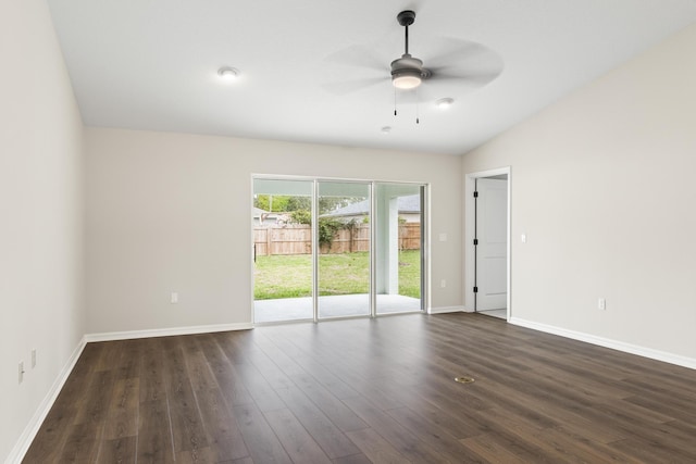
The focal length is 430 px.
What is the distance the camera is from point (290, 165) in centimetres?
597

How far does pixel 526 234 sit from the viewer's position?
5750 millimetres

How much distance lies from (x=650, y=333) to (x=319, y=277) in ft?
13.0

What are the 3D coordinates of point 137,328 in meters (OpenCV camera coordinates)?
(-2.54, 1.17, 5.18)

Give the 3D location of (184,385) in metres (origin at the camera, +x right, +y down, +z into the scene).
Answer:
(-1.34, 1.26, 3.52)

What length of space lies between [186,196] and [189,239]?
55 centimetres

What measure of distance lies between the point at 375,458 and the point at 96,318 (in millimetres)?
4113

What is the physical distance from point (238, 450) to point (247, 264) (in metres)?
3.45

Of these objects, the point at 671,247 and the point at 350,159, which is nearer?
the point at 671,247

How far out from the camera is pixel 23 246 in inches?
98.1

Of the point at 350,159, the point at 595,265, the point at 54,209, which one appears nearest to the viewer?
the point at 54,209

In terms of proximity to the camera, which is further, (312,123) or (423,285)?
(423,285)

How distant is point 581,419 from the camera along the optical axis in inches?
111

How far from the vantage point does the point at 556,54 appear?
13.8 ft

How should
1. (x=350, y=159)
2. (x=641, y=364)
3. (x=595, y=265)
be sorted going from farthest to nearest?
(x=350, y=159) > (x=595, y=265) > (x=641, y=364)

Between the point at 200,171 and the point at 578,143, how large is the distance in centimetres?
461

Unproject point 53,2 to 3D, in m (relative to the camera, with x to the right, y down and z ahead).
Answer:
(-2.13, -1.66, 3.11)

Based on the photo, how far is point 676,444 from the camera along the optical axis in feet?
8.09

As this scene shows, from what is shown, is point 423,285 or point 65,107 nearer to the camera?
point 65,107

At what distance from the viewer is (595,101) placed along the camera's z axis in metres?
4.79

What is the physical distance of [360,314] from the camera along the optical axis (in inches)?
253

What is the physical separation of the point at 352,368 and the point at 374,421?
1.14m

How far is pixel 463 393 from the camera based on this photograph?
329cm
